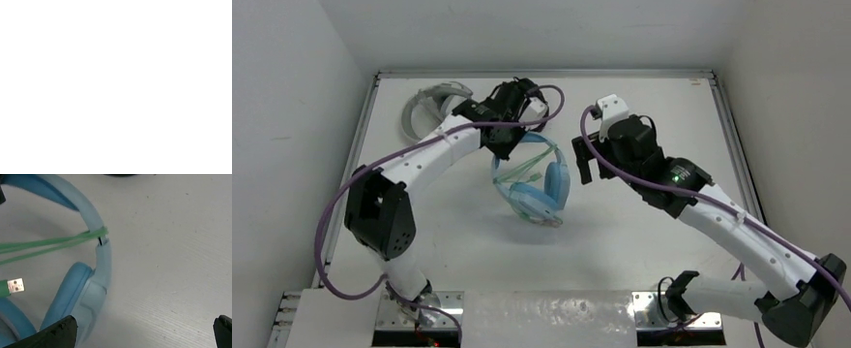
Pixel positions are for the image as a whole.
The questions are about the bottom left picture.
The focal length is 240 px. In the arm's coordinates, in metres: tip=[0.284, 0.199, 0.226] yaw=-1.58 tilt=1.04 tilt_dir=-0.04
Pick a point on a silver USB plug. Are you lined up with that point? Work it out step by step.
Silver USB plug: pixel (14, 284)
Spot straight below the gripper: (140, 326)
Gap right in the picture: about -0.121 m
Gap up in the picture: about 0.038 m
Picture right, in the arm's axes = (cos(yaw), sin(yaw)) = (cos(-1.58), sin(-1.58)) = (-0.009, -1.000)
Picture up, in the arm's axes = (-sin(yaw), cos(yaw)) = (1.000, -0.009)
Move = gap right * picture right + gap up * picture up = -0.121 * (-0.009, -1.000) + 0.038 * (1.000, -0.009) = (0.039, 0.121) m
New position = tip + move = (0.284, 0.199) + (0.039, 0.121) = (0.323, 0.320) m
Length of the move = sqrt(0.039^2 + 0.121^2) = 0.127 m
Lined up (within 0.02 m)? 0.127 >= 0.02, so no
